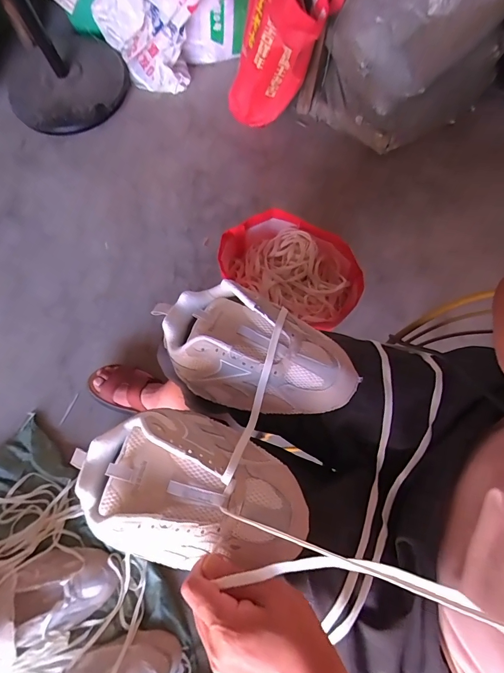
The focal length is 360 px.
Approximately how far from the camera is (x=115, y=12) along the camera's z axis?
1047mm

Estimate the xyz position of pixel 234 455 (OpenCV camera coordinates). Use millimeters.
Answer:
(-18, 122, 367)

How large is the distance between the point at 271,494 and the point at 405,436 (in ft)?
0.582

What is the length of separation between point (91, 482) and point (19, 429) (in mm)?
660

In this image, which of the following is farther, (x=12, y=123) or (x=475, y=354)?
(x=12, y=123)

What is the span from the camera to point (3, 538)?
0.764 meters

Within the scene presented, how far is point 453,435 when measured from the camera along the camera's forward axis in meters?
0.402

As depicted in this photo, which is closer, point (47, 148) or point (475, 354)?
point (475, 354)

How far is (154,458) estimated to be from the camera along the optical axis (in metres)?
0.346

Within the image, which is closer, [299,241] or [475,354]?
[475,354]

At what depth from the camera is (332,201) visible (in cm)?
124.1

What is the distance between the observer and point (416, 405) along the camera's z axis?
0.427 meters

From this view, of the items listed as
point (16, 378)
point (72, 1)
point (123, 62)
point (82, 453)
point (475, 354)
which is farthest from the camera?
point (123, 62)

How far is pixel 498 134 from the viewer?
103.8 cm

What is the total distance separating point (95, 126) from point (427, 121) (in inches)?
39.13

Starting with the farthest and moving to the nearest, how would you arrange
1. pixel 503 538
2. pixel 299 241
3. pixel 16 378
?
pixel 16 378
pixel 299 241
pixel 503 538

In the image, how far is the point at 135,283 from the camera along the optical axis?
99.6 cm

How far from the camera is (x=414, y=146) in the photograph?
3.333 feet

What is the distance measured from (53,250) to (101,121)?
471 millimetres

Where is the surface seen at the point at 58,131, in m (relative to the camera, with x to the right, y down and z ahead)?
(-0.606, -0.638, 1.134)

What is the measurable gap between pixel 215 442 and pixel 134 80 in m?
1.324

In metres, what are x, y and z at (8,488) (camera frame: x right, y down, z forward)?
(-0.548, 0.342, 0.808)

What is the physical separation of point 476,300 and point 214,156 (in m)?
0.932
